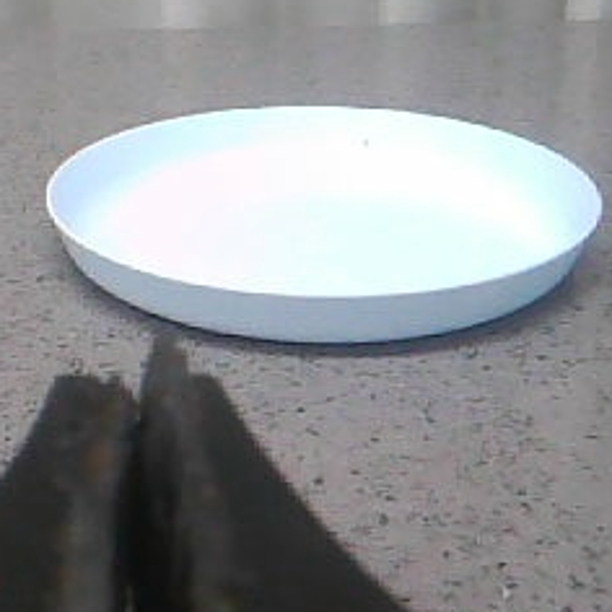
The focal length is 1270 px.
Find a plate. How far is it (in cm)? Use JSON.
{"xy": [320, 221], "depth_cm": 45.8}
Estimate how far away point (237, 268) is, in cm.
41.9
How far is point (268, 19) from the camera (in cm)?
77.0
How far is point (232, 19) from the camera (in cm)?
76.4
